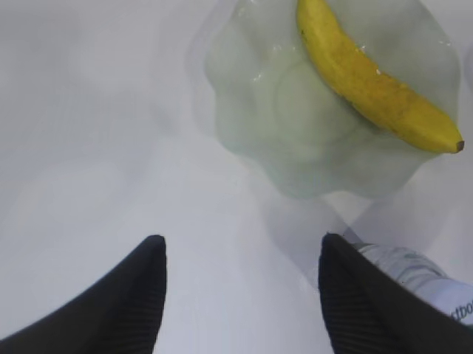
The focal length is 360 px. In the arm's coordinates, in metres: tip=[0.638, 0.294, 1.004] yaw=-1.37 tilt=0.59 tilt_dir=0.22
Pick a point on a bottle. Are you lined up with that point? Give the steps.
Bottle: pixel (437, 283)
Spot straight below the gripper: (241, 250)
Offset right in the picture ~ 0.092 m
Offset up in the picture ~ -0.011 m
Picture right, in the arm's axes = (cos(yaw), sin(yaw)) = (cos(-1.37), sin(-1.37)) = (0.199, -0.980)
Picture up, in the arm's axes = (-sin(yaw), cos(yaw)) = (0.980, 0.199)
Move = offset right * picture right + offset up * picture up = 0.092 * (0.199, -0.980) + (-0.011) * (0.980, 0.199) = (0.008, -0.092) m
Goal = tip + move = (0.638, 0.294) + (0.008, -0.092) = (0.646, 0.202) m
Length of the move = sqrt(0.008**2 + (-0.092)**2) = 0.092 m
Lined up (within 0.02 m)? 0.092 >= 0.02, so no
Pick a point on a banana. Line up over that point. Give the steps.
Banana: pixel (385, 99)
Spot straight below the gripper: (241, 250)
Offset right in the picture ~ 0.123 m
Offset up in the picture ~ 0.131 m
Picture right, in the arm's axes = (cos(yaw), sin(yaw)) = (cos(-1.37), sin(-1.37)) = (0.199, -0.980)
Picture up, in the arm's axes = (-sin(yaw), cos(yaw)) = (0.980, 0.199)
Move = offset right * picture right + offset up * picture up = 0.123 * (0.199, -0.980) + 0.131 * (0.980, 0.199) = (0.153, -0.094) m
Goal = tip + move = (0.638, 0.294) + (0.153, -0.094) = (0.791, 0.200) m
Length of the move = sqrt(0.153**2 + (-0.094)**2) = 0.180 m
Already lined up (within 0.02 m)? 0.180 >= 0.02, so no
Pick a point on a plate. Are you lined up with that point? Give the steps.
Plate: pixel (279, 118)
Spot straight below the gripper: (241, 250)
Offset right in the picture ~ 0.036 m
Offset up in the picture ~ 0.128 m
Picture right, in the arm's axes = (cos(yaw), sin(yaw)) = (cos(-1.37), sin(-1.37)) = (0.199, -0.980)
Picture up, in the arm's axes = (-sin(yaw), cos(yaw)) = (0.980, 0.199)
Move = offset right * picture right + offset up * picture up = 0.036 * (0.199, -0.980) + 0.128 * (0.980, 0.199) = (0.133, -0.010) m
Goal = tip + move = (0.638, 0.294) + (0.133, -0.010) = (0.771, 0.284) m
Length of the move = sqrt(0.133**2 + (-0.010)**2) = 0.133 m
Lined up (within 0.02 m)? 0.133 >= 0.02, so no
